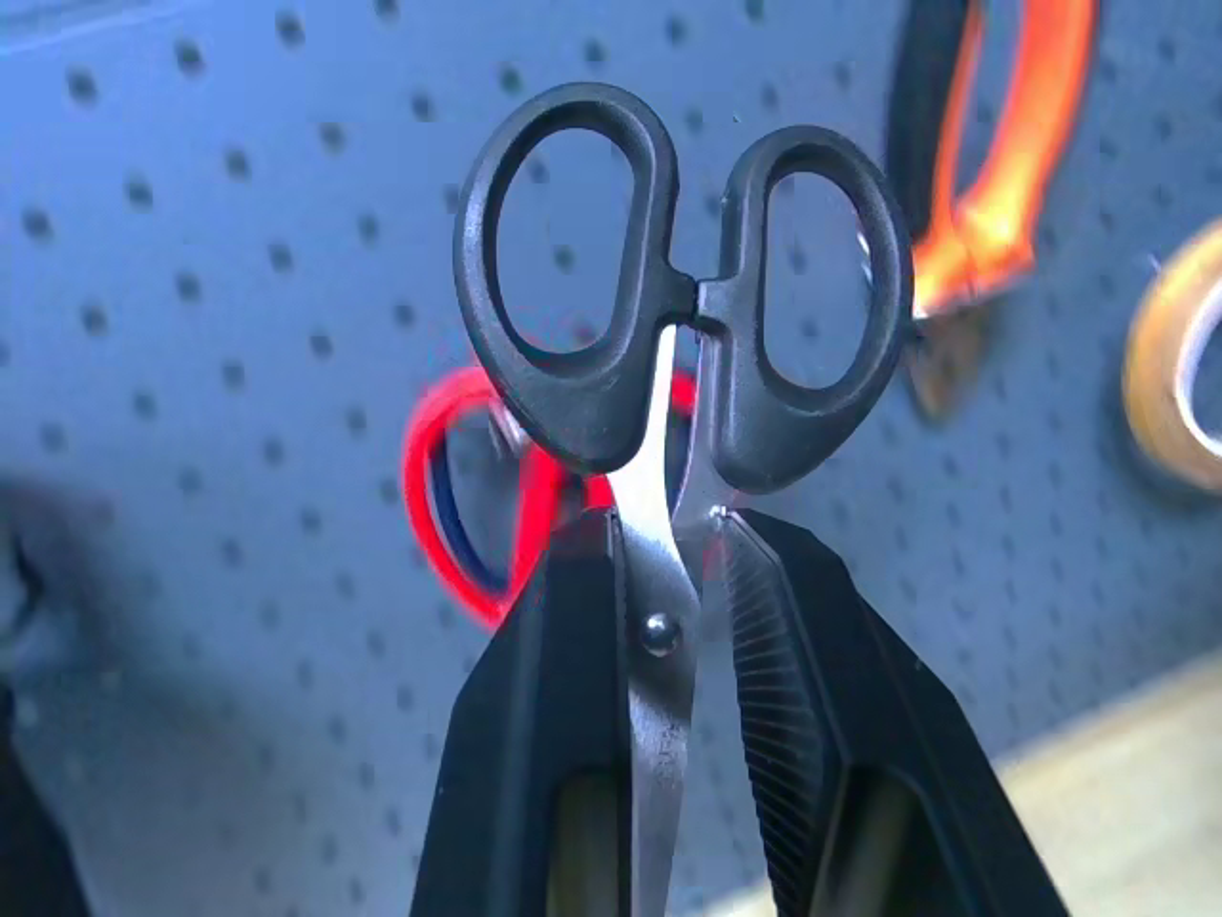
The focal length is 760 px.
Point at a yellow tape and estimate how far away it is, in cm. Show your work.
Pixel: (1180, 304)
Edge pixels: (1172, 256), (1172, 474)
Size in pixels = 474 - 256 = 218 px
True size ≈ 8.2 cm
Depth = focal length · true size / size in pixels = 760 · 8.2 / 218 = 28.6 cm
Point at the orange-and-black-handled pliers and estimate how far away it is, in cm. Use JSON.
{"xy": [974, 237], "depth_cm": 23.1}
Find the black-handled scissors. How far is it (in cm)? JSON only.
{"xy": [592, 405], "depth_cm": 9.4}
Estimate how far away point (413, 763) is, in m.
0.268
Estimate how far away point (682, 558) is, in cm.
9.8
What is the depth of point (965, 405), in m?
0.270
